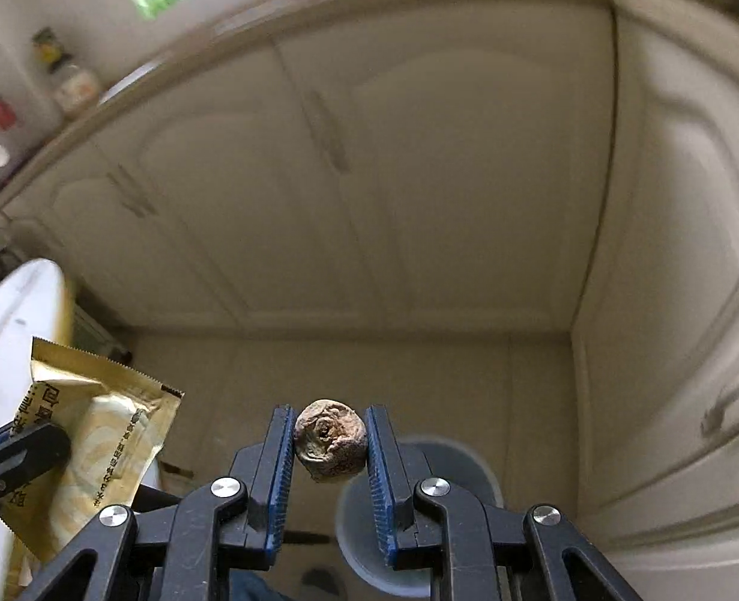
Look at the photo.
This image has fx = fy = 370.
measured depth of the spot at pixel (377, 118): 44.2 centimeters.
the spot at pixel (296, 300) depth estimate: 82.2 centimeters.
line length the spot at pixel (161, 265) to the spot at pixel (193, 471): 54.2 centimeters.
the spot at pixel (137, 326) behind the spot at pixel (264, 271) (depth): 37.0 centimeters.
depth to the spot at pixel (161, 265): 78.0 centimeters.
